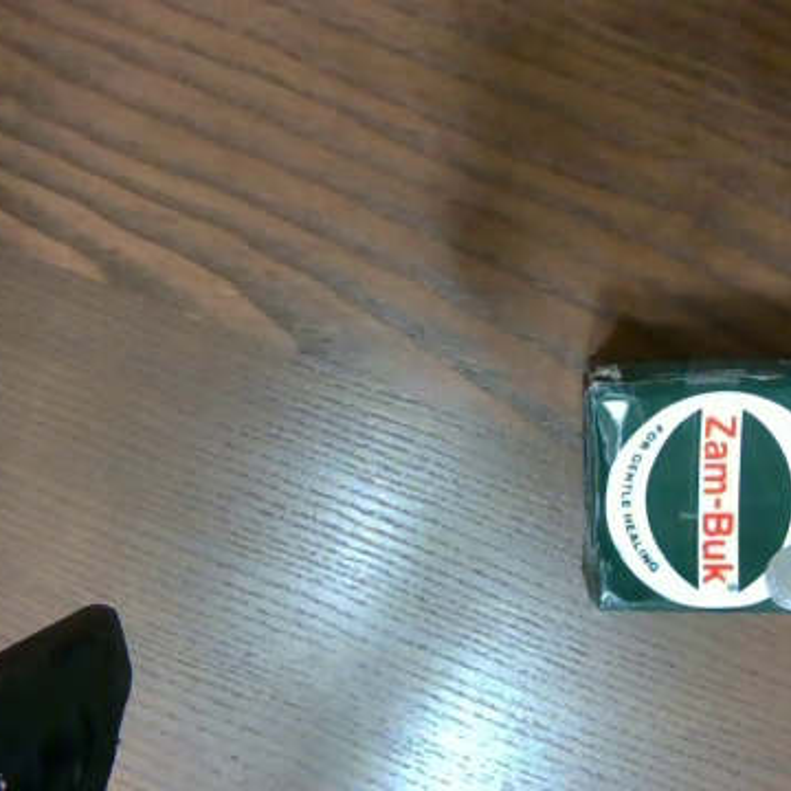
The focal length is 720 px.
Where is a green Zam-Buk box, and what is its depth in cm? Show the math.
Pixel: (715, 438)
Endpoints: (719, 363), (719, 609)
Span in the image = 609 − 363 = 246 px
Real span ≈ 6.2 cm
Depth = focal length × real span / span in the image = 720 × 6.2 / 246 = 18.1 cm
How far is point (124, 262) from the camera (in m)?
0.207
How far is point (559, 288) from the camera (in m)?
0.195
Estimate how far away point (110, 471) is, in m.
0.220
